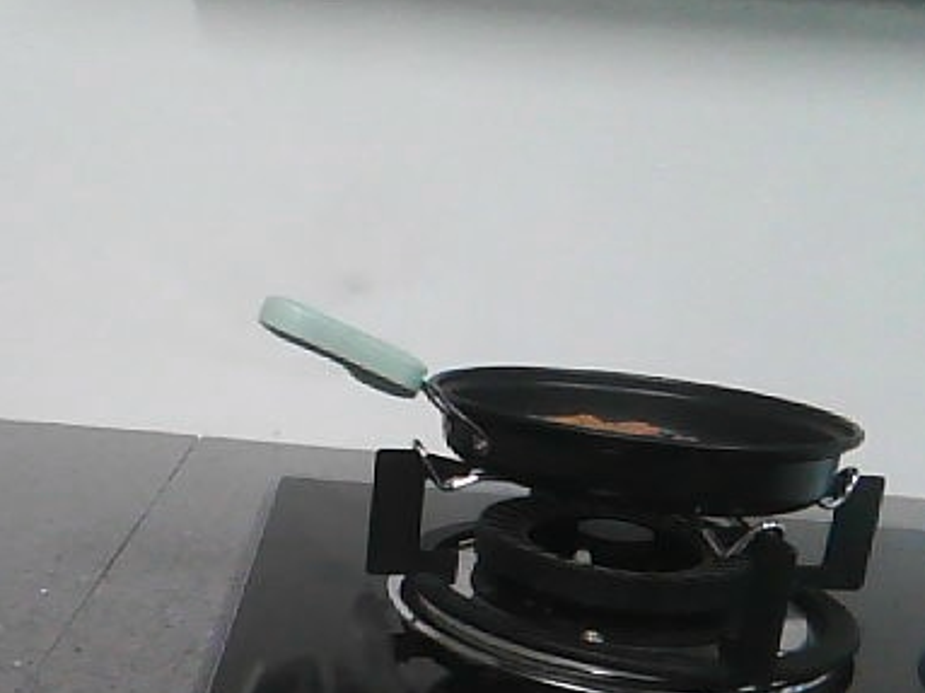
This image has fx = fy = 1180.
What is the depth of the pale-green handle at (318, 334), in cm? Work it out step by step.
Physical size ≈ 6.3 cm
Edge pixels: (261, 306), (423, 387)
Size in pixels = √((423 − 261)² + (387 − 306)²) = 181 px
Depth = focal length × physical size / size in pixels = 1180 × 6.3 / 181 = 41.1 cm
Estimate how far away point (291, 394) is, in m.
0.74
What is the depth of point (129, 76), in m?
0.69
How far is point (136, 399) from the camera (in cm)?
74.1
